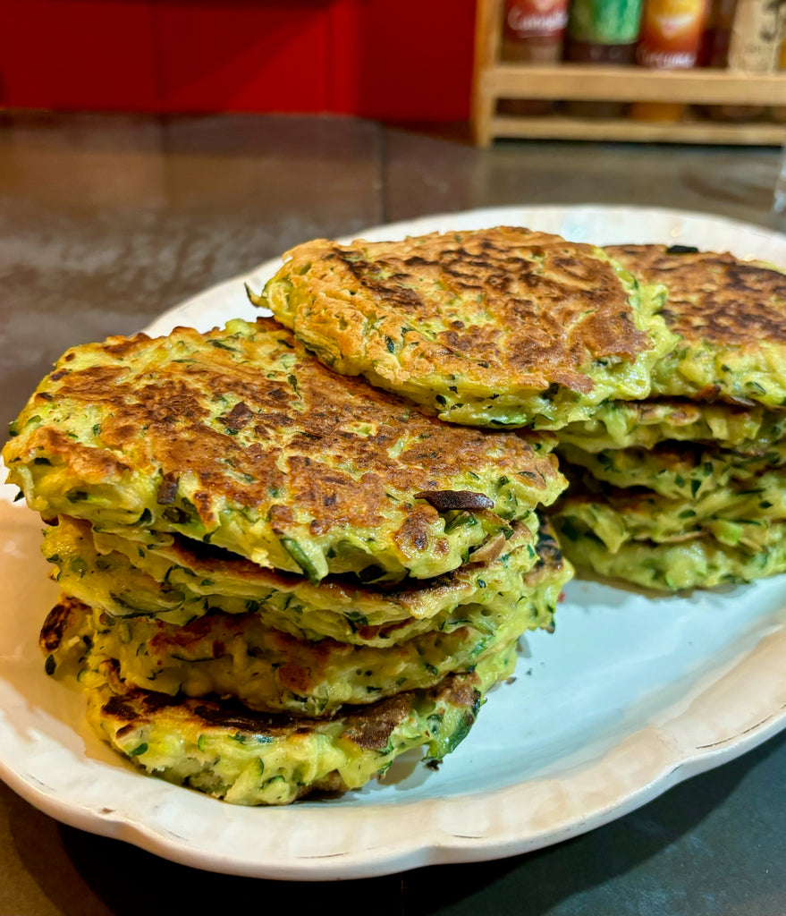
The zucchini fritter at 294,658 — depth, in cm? Somewhere near 25.4 cm.
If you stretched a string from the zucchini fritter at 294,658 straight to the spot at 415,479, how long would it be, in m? I get 0.043 m.
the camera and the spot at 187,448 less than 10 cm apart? No.
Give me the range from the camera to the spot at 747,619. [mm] Roughly 309 mm.
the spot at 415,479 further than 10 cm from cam Yes.
